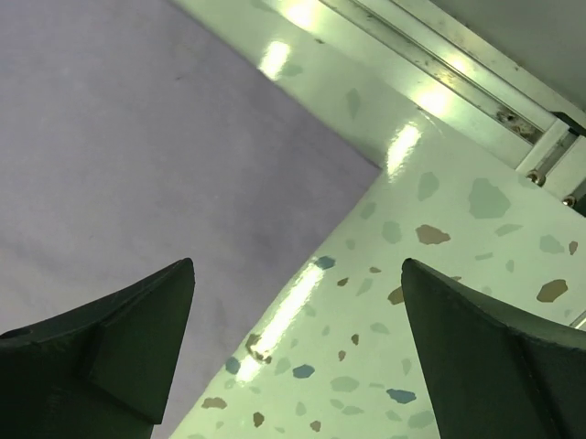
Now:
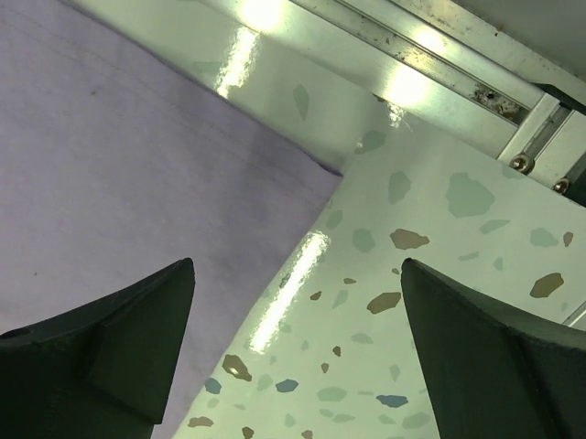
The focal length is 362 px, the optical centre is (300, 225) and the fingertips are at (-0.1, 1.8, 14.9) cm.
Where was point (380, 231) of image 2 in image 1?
[407, 225]
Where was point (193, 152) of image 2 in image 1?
[255, 138]
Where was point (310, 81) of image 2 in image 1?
[363, 88]
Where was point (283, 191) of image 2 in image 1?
[327, 179]
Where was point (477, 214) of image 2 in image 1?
[494, 217]
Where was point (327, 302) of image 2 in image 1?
[352, 289]
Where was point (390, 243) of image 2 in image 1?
[415, 237]
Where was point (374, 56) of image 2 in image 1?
[416, 73]
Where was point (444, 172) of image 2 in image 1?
[468, 176]
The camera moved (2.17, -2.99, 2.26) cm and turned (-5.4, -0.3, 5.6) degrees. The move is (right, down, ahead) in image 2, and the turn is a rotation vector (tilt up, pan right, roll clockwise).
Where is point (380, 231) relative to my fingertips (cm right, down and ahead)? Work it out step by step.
In image 1: (407, 225)
Lens distortion: small
With the camera's turn undone = (407, 225) rotated by (5.4, 0.3, -5.6) degrees = (408, 180)
Disparity in y = 180 - 231 = -51 px
Pixels from centre = 180 - 225 = -45 px
Depth = (focal length × move down - pixels from centre × move ahead) / disparity = (362 × (-2.99) - (-45) × 2.26) / (-51) = (-1082.38 - (-101.7)) / (-51) = -980.68 / (-51) = 19.2 cm
Right of the camera = (x - centre x) × depth / focal length = (380 - 300) × 19.2 / 362 = 4.2 cm
Down from the camera = (y - centre y) × depth / focal length = (231 - 225) × 19.2 / 362 = 0.3 cm
From the fingertips = (right, down, depth) - fingertips = (4.2, 0.3, 19.2) - (-0.1, 1.8, 14.9) = (4.3, -1.5, 4.3) cm
Would closing now pinch that exact spot? no
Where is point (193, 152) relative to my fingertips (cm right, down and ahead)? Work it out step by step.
In image 1: (255, 138)
Lens distortion: small
With the camera's turn undone = (255, 138) rotated by (5.4, 0.3, -5.6) degrees = (246, 106)
Disparity in x = 246 - 193 = 53 px
Pixels from centre = 246 - 300 = -54 px
Depth = (focal length × move right - pixels from centre × move ahead) / disparity = (362 × 2.17 - (-54) × 2.26) / 53 = (785.54 - (-122.04)) / 53 = 907.58 / 53 = 17.1 cm
Right of the camera = (x - centre x) × depth / focal length = (193 - 300) × 17.1 / 362 = -5.1 cm
Down from the camera = (y - centre y) × depth / focal length = (152 - 225) × 17.1 / 362 = -3.4 cm
From the fingertips = (right, down, depth) - fingertips = (-5.1, -3.4, 17.1) - (-0.1, 1.8, 14.9) = (-5.0, -5.2, 2.2) cm
Would closing now pinch that exact spot? no
